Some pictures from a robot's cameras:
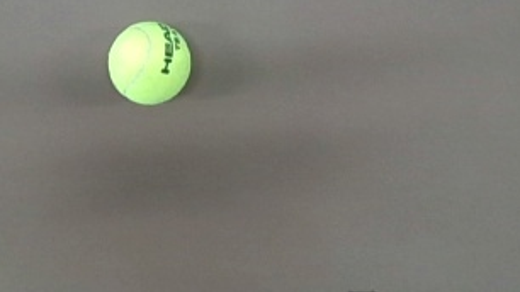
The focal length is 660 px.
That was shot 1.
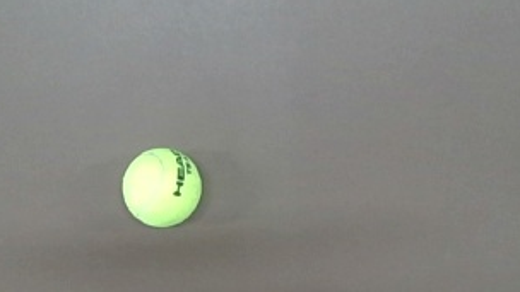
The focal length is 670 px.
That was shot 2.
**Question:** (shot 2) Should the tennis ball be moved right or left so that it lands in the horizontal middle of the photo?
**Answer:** right

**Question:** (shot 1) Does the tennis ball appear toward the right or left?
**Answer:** left

